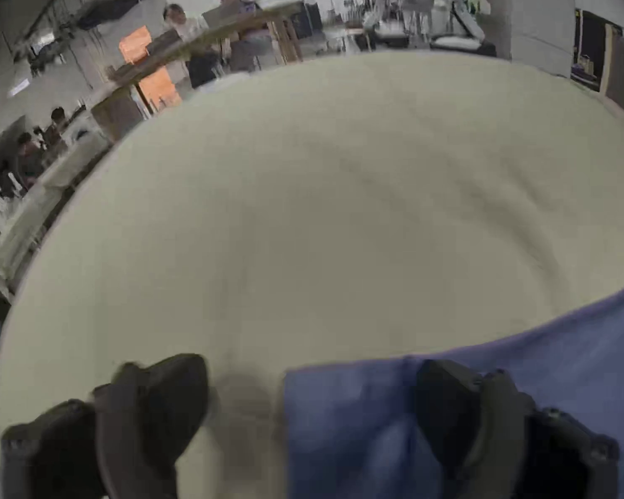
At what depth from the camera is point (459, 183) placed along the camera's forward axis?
152 mm

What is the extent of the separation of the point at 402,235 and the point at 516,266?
7.5 centimetres

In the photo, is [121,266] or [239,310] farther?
[121,266]

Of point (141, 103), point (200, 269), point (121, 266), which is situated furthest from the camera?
point (141, 103)

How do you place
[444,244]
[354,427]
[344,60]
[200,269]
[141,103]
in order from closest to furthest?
[354,427], [444,244], [200,269], [344,60], [141,103]

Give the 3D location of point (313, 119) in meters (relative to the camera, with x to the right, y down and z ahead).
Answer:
(0.002, -0.156, 0.259)

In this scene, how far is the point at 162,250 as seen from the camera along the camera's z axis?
0.18m

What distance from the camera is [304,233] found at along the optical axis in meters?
0.15

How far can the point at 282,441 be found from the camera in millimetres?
84

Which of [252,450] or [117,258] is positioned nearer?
[252,450]

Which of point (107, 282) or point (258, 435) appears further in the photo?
point (107, 282)

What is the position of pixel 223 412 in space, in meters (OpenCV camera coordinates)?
(-0.044, 0.081, 0.095)

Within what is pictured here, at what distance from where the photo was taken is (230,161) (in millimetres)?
239

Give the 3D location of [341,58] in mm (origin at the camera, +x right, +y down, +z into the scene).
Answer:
(77, -493, 484)

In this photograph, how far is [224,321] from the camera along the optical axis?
127 millimetres

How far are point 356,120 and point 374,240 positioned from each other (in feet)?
0.56

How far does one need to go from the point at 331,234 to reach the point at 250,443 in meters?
0.12

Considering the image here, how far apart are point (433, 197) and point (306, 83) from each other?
14.29 inches

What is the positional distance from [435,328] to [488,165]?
0.499ft

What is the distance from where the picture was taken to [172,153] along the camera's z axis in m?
0.31

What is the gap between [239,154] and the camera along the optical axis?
9.61 inches

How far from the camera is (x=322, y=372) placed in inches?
3.94

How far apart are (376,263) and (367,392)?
0.07 m
